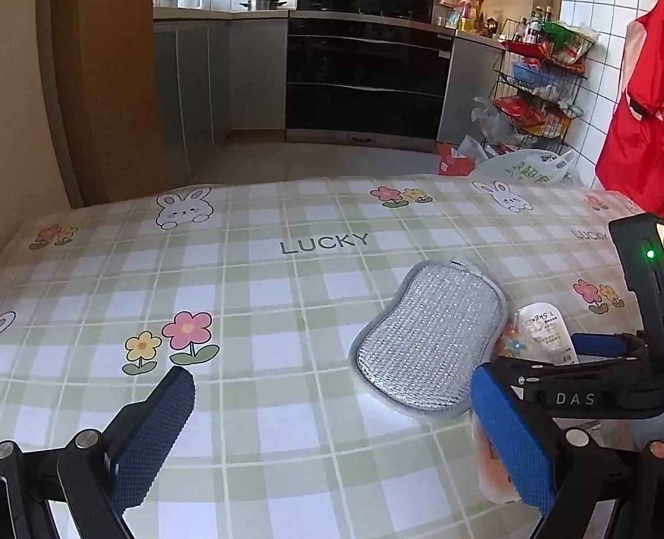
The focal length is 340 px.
Say whether the table at pixel [276, 482] is located less than 75 millimetres from the camera that shot this. (yes/no)
Answer:
no
what is distance of the spot at [544, 49] to the camera
(Unit: millimetres) Leave out the unit.
Answer:
1004
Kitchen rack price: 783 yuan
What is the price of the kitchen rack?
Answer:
The kitchen rack costs 783 yuan.
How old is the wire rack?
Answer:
Can't tell from the photo.
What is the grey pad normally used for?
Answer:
Scrubbing dishes and surfaces.
what depth is the pack at pixel [544, 338] at
(Unit: millimetres) Leave out the unit.
Answer:
247
Please compute the straight-line distance between the table at pixel [276, 482] and the pack at pixel [544, 338]. (Unit: millimetres) Leave out the unit.
Answer:
235
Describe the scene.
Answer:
A table with a green and white checked cloth, decorated with bunnies and flowers, stands in front of a kitchen. A silvery-grey scrubbing pad and a clear plastic package lie on it, near the black and blue gripper. Behind are grey cabinets, a black appliance front and a wire rack full of groceries.
